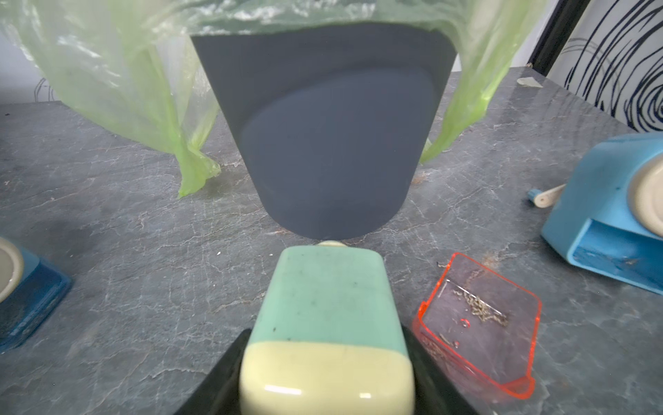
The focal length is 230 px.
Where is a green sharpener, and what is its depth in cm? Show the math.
Pixel: (322, 298)
Opposite edges: (253, 328), (400, 328)
Span in the image = 400 - 253 = 147 px
Physical span: about 4.5 cm
Distance = focal length * physical span / span in the image = 230 * 4.5 / 147 = 7.0 cm
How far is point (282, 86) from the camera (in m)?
0.104
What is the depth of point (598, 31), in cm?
36.6
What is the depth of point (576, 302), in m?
0.160
